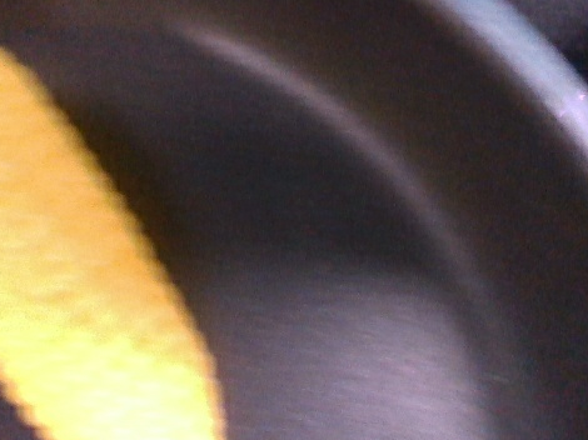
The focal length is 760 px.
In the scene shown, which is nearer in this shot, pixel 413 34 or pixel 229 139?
pixel 413 34

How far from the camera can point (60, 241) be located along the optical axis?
0.123 meters

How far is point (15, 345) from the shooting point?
4.94 inches

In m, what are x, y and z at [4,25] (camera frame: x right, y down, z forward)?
(-0.056, -0.038, 0.148)

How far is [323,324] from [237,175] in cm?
3.4

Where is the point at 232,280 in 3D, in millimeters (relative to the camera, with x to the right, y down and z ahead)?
(-12, 12, 151)

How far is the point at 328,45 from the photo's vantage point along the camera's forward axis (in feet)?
0.453

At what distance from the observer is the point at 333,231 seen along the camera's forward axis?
150 millimetres

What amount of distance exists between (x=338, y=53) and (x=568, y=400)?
77 mm

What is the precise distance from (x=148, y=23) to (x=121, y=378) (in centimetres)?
6.7

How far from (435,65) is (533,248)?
38 millimetres

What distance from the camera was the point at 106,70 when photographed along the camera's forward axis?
14.9 centimetres

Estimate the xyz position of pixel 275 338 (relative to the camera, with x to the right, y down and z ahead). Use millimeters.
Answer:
(-4, 23, 151)

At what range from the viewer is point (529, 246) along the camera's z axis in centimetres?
13.9

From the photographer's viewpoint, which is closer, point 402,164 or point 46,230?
point 46,230

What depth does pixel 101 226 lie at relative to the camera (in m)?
0.126

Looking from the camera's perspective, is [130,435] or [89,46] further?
[89,46]

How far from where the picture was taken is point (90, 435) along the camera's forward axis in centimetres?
12.8

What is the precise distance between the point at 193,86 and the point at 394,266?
53mm

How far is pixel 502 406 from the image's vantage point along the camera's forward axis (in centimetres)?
14.9

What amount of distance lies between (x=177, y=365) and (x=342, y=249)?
40mm
